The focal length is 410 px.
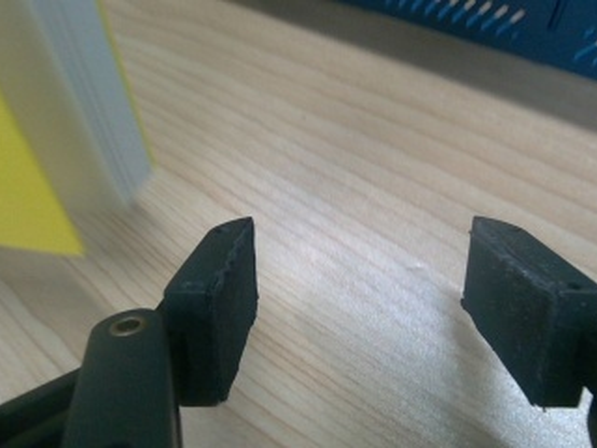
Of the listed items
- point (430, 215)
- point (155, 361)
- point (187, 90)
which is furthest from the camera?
point (187, 90)

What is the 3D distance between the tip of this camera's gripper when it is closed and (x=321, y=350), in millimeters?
33

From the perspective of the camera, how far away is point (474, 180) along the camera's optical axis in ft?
0.44

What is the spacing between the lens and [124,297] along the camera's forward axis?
0.14m

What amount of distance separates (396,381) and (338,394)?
16 millimetres

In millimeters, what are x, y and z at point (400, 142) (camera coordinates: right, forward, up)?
(38, 149, 30)

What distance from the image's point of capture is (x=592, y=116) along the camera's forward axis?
0.453 ft

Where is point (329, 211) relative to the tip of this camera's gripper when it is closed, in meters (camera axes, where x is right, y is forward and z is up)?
(-0.006, 0.030, 0.011)

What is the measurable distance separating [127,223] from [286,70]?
3.66 inches

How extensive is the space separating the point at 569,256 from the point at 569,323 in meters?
0.06

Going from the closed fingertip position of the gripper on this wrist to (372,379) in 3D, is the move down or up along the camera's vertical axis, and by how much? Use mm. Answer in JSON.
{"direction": "down", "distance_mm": 37}

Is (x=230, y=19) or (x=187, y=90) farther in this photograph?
(x=230, y=19)

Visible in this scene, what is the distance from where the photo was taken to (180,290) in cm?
6.8

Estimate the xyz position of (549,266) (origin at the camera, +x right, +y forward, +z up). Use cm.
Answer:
(4.6, 7.1, -0.8)

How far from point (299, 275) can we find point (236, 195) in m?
0.04

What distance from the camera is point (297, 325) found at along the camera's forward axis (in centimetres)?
12.3

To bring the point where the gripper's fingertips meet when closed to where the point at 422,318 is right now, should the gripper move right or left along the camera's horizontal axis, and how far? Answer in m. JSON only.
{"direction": "right", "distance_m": 0.020}

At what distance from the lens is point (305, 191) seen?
0.483 ft

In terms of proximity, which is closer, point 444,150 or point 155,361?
point 155,361

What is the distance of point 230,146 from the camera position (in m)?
0.17

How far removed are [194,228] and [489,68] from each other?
132 millimetres

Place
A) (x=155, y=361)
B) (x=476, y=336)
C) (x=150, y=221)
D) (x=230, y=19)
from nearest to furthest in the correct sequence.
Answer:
(x=155, y=361), (x=476, y=336), (x=150, y=221), (x=230, y=19)

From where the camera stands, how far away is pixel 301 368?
0.12 meters

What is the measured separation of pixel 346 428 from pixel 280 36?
169mm

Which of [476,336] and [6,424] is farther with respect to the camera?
[476,336]

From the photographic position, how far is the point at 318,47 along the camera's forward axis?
18.4cm

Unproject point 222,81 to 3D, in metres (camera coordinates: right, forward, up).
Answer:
(-0.033, 0.185, 0.064)
